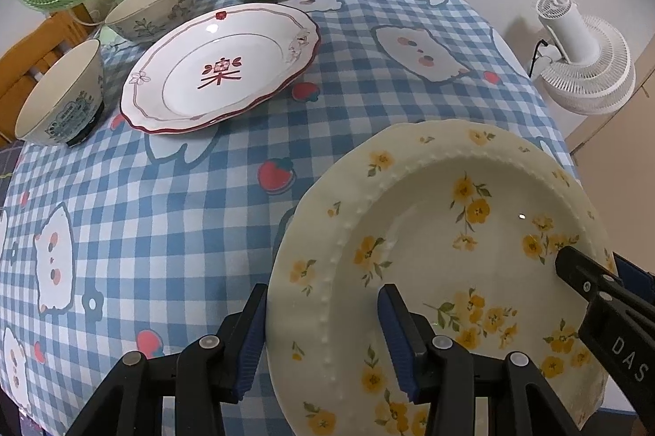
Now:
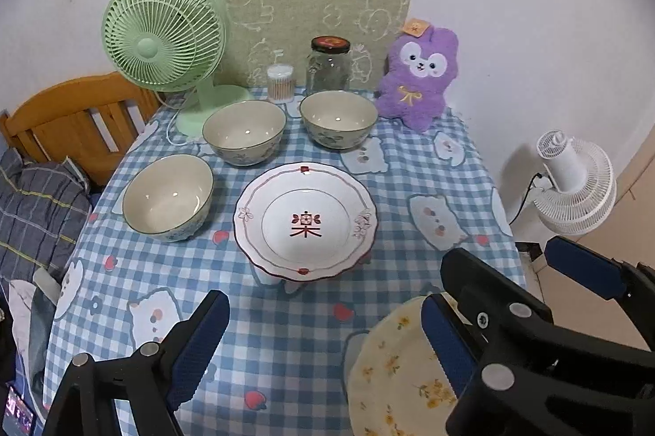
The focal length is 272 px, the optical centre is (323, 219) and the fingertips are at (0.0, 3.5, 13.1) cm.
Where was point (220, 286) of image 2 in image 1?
[109, 178]
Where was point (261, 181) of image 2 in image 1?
[164, 41]
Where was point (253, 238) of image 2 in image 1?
[144, 101]
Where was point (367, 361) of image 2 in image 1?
[304, 247]
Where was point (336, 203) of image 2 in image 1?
[264, 40]
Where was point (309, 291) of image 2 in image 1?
[219, 152]
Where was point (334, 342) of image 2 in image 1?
[259, 228]
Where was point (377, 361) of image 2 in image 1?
[326, 242]
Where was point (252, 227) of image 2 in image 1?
[146, 90]
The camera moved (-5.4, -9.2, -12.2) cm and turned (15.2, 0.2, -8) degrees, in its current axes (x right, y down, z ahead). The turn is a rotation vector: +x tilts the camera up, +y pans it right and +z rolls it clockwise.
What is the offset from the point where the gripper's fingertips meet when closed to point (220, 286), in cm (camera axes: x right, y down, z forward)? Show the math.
In image 1: (109, 178)
Lens distortion: too large to triangulate
Estimated depth ≈ 30.5 cm
Right of the camera ≈ -12.5 cm
Down from the camera ≈ 8.0 cm
From the fingertips = (right, down, depth) − fingertips = (-12.5, 8.0, 30.5) − (0.0, 3.5, 13.1) = (-12.5, 4.5, 17.4) cm
If I closed now, would that point be between the fingertips? no
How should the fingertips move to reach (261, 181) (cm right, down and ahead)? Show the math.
In image 1: (164, 41)
Lens distortion: too large to triangulate
Estimated depth ≈ 36.1 cm
Right of the camera ≈ -8.5 cm
Down from the camera ≈ -5.2 cm
From the fingertips = (right, down, depth) − fingertips = (-8.5, -5.2, 36.1) − (0.0, 3.5, 13.1) = (-8.5, -8.7, 23.0) cm
If I closed now, would that point be between the fingertips? no
